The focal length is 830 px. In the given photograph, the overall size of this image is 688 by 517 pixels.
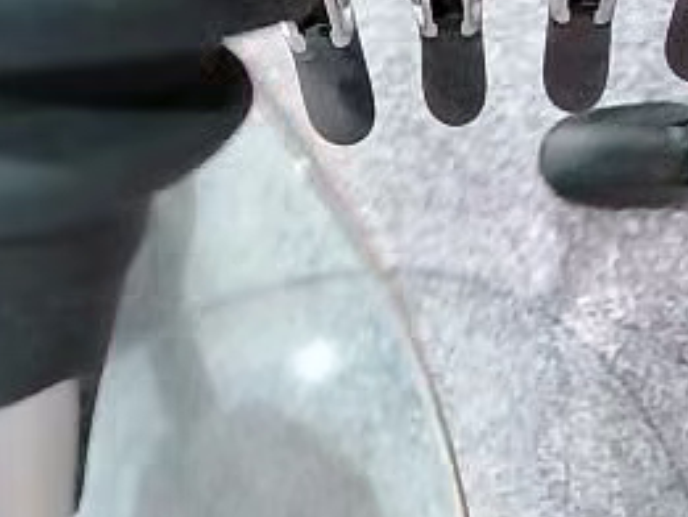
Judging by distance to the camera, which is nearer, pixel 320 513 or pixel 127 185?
pixel 127 185

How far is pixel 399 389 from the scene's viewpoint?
650 mm

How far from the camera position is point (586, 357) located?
606 millimetres

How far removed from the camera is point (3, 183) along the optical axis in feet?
0.164

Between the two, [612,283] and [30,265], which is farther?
[612,283]

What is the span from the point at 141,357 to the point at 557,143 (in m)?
0.369

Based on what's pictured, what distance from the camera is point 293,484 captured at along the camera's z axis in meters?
0.690

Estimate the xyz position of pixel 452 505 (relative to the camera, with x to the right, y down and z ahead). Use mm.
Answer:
(85, 198, 654)

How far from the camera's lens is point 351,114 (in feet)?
0.513

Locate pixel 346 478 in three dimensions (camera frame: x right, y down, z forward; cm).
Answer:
(0.2, 17.8, 67.6)

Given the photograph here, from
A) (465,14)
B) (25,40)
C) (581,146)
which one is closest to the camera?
(25,40)

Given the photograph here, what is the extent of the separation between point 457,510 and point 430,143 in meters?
0.290

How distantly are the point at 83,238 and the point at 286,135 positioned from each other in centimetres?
59.4

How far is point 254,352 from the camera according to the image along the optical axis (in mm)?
679

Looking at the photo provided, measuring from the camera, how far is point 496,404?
63.0cm

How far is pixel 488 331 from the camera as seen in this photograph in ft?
2.042

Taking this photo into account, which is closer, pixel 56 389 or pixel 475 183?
pixel 56 389

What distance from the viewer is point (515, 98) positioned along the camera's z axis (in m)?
0.597

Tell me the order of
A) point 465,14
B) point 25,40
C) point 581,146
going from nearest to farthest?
point 25,40, point 465,14, point 581,146

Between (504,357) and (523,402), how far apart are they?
1.52 inches

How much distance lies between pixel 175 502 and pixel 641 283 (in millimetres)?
420

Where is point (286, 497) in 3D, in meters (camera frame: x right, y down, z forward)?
(-0.047, 0.196, 0.694)

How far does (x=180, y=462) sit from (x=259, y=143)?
0.883 feet
